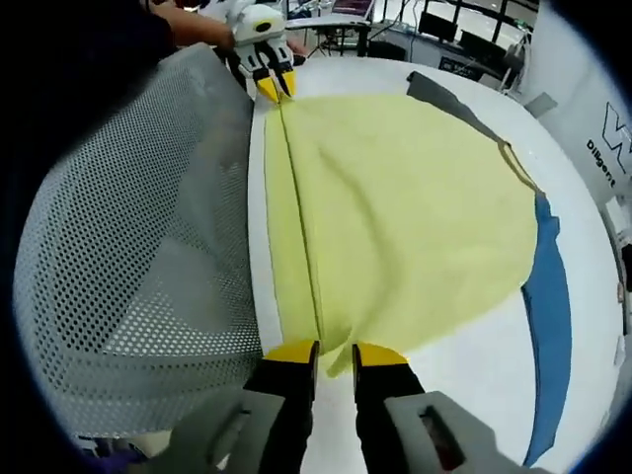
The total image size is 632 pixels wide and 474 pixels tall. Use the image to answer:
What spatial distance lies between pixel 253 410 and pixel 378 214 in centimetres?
17.3

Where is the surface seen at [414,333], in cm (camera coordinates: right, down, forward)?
(6.6, 6.6, 14.1)

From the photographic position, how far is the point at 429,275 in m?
0.160

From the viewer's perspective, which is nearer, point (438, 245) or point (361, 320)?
point (361, 320)

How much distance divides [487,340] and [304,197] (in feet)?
0.719

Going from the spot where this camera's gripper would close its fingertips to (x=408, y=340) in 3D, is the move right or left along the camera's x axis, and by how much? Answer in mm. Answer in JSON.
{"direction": "right", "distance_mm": 50}

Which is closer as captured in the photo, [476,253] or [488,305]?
[488,305]

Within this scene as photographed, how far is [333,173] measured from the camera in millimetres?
205

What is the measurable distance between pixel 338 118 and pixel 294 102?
3.58 inches

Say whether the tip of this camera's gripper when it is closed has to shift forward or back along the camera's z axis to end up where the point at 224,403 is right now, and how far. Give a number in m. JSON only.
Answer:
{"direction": "back", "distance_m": 0.078}

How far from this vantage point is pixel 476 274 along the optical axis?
0.160 m

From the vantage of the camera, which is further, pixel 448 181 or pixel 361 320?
pixel 448 181

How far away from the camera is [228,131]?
0.215 meters

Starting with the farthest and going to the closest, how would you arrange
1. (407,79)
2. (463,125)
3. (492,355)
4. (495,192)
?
(407,79) > (463,125) > (495,192) > (492,355)

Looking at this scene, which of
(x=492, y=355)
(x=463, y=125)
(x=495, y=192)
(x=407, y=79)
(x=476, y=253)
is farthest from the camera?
(x=407, y=79)

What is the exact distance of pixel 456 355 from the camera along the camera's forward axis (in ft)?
0.432

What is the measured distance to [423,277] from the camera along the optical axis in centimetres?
15.9

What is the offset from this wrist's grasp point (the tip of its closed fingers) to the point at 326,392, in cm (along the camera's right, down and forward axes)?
(-1.2, 5.1, -0.1)

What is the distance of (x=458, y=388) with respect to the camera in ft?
0.390

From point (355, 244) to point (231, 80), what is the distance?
0.340 m

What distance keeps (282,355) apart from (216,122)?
10.22 inches

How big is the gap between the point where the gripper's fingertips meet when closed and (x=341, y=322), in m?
0.020

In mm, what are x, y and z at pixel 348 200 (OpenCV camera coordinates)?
(19, -43, 190)

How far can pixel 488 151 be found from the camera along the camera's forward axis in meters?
0.242

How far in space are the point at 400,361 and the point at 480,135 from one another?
39.4 cm

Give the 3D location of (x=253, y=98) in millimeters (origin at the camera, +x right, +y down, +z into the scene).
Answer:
(-139, -278, 296)

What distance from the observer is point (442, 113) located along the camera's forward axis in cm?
28.2
